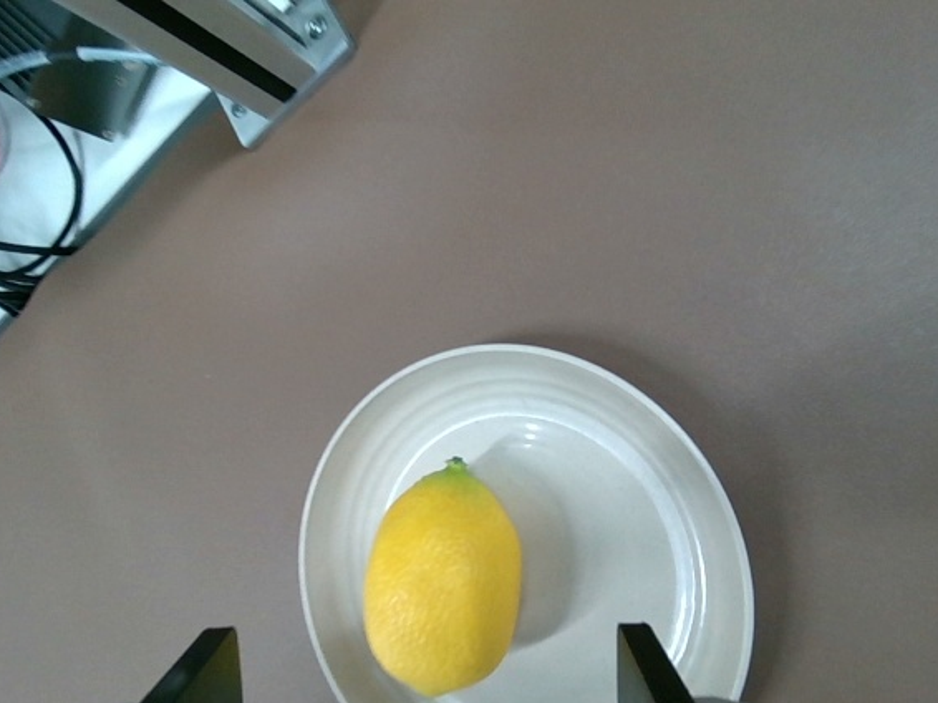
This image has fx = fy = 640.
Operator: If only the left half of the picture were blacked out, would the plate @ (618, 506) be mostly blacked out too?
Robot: no
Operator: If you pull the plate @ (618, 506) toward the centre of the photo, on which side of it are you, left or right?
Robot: left
